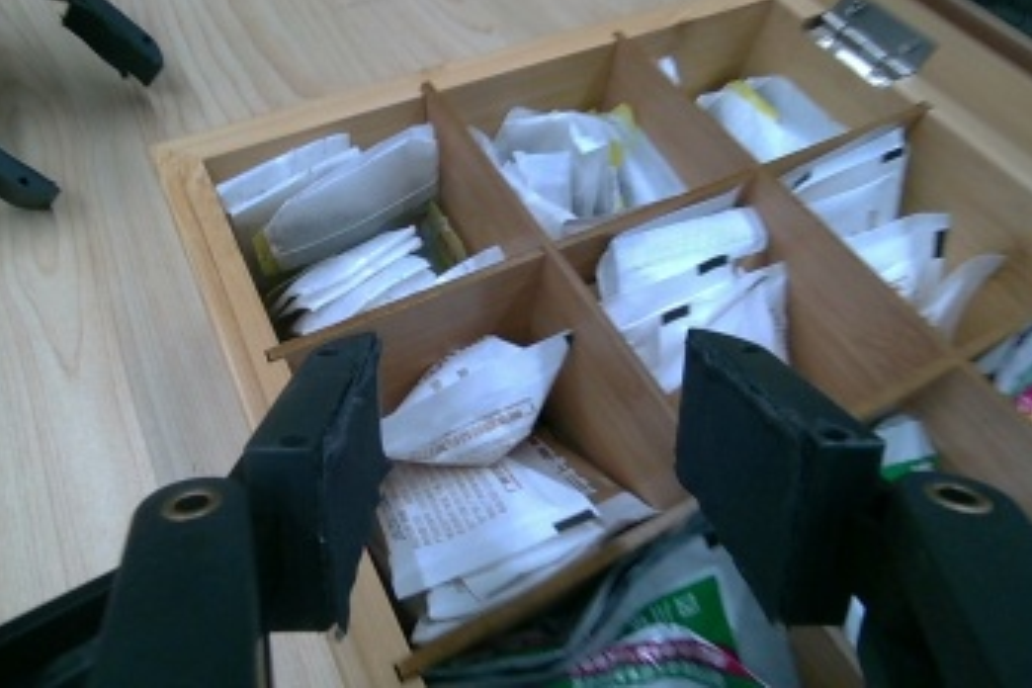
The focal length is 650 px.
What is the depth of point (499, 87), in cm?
20.3
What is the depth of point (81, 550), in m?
0.188
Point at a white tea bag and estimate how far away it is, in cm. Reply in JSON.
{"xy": [478, 401], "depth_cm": 16.1}
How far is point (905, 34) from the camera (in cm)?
21.1
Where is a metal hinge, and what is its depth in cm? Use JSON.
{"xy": [870, 31], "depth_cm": 21.8}
